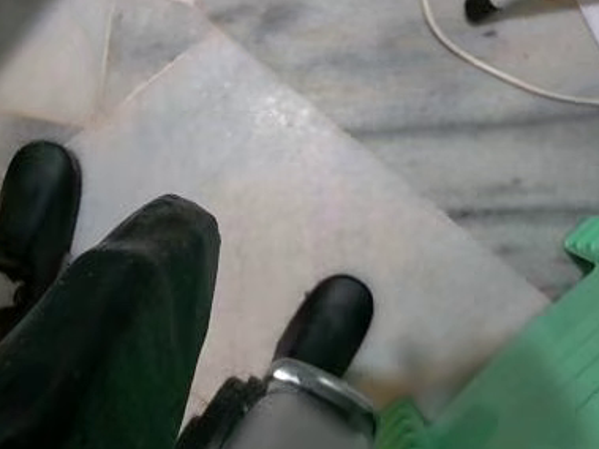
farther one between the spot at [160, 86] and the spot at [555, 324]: the spot at [160, 86]
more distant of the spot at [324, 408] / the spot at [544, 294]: the spot at [544, 294]
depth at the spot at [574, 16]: 62.9 centimetres
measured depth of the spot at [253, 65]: 65.2 centimetres
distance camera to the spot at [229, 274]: 65.4 centimetres
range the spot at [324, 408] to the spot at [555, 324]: 29.5 centimetres
